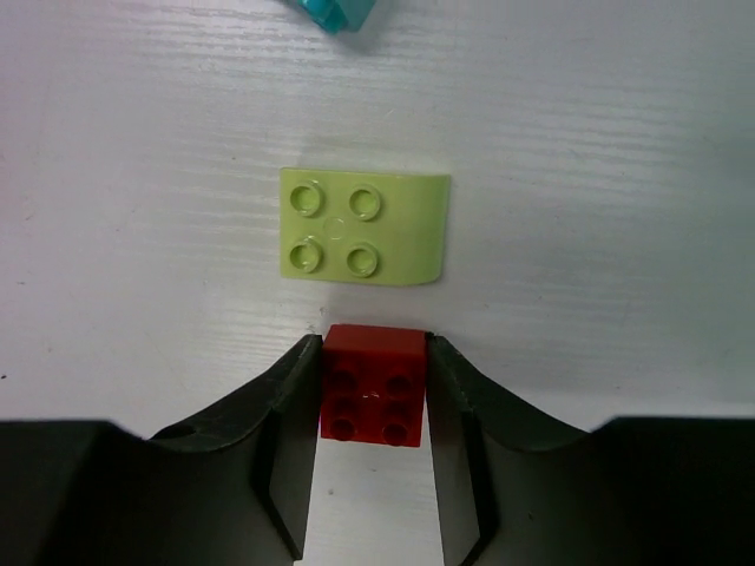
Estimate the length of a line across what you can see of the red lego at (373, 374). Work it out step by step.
Real size ≈ 3.5 cm
Edges: (368, 441), (377, 327)
Size in the image = √((377 - 368)² + (441 - 327)²) = 114 px
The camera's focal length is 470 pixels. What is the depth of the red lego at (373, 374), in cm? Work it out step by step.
Distance from the camera = focal length · real size / size in the image = 470 · 3.5 / 114 = 14.4 cm
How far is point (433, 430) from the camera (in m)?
0.122
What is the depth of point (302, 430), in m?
0.108
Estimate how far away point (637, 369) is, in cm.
15.4
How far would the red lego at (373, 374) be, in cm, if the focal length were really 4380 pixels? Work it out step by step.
Distance from the camera = focal length · real size / size in the image = 4380 · 3.5 / 114 = 134.5 cm
